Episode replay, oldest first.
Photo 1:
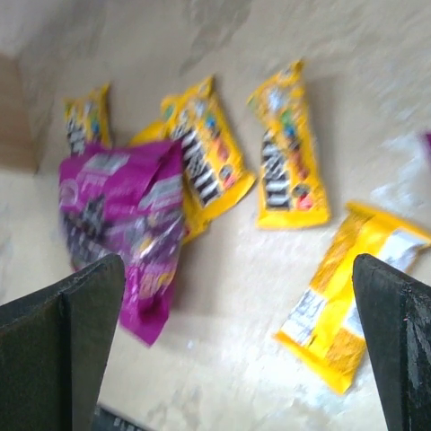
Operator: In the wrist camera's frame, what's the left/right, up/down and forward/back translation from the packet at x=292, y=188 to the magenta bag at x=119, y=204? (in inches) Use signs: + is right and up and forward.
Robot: -5.6, -0.4, +1.1
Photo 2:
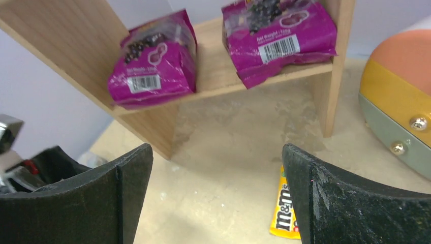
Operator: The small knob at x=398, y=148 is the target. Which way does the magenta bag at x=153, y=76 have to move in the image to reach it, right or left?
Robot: right
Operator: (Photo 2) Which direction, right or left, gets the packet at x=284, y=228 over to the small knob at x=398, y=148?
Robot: right
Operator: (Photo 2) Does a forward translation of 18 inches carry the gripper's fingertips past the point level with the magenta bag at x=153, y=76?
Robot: Yes
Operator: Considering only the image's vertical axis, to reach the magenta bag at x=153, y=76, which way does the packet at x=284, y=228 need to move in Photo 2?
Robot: up
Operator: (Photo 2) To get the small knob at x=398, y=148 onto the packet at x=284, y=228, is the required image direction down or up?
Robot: down
